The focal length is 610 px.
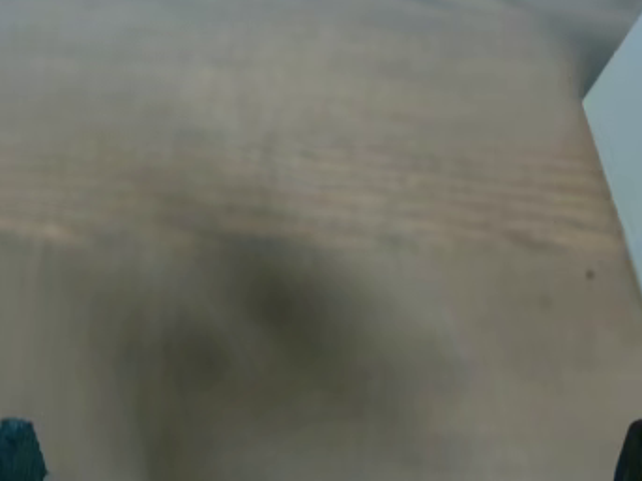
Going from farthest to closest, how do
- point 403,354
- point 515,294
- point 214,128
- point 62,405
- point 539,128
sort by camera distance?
point 539,128, point 214,128, point 515,294, point 403,354, point 62,405

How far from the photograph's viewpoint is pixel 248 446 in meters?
0.289

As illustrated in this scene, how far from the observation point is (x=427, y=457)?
0.298 m

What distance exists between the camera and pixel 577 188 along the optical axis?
399 mm

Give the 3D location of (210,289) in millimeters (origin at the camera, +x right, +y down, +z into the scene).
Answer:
(-60, 26, 329)

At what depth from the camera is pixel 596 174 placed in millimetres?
407

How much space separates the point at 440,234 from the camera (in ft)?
1.203

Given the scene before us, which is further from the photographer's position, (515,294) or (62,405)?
(515,294)

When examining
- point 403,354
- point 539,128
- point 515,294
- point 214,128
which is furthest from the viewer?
point 539,128

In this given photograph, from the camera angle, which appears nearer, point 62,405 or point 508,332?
point 62,405

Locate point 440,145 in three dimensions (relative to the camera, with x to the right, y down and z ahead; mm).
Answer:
(79, -63, 404)

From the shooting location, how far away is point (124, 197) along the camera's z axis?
0.353m

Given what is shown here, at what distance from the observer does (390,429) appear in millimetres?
302

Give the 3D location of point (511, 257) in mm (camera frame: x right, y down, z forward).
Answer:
(114, 10, 365)

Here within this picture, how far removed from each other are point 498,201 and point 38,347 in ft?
0.913

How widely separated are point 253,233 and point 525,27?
0.289 metres

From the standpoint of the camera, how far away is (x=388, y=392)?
1.024ft

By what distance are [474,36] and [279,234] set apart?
23.6 centimetres

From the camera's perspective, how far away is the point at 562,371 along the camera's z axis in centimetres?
33.0

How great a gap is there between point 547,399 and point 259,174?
207 mm

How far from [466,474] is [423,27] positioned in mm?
323

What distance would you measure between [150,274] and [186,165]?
0.249ft

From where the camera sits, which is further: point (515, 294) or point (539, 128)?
point (539, 128)
